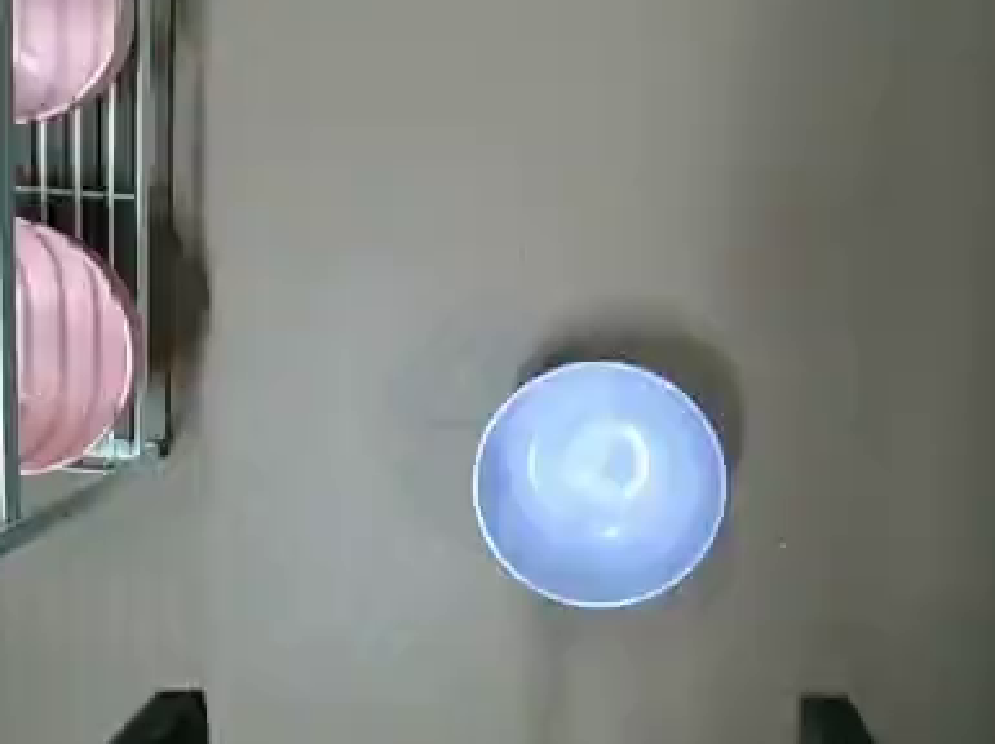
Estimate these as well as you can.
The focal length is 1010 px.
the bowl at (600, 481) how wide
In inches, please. 5.4 inches
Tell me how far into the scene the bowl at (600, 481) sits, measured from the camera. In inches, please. 22.9 inches
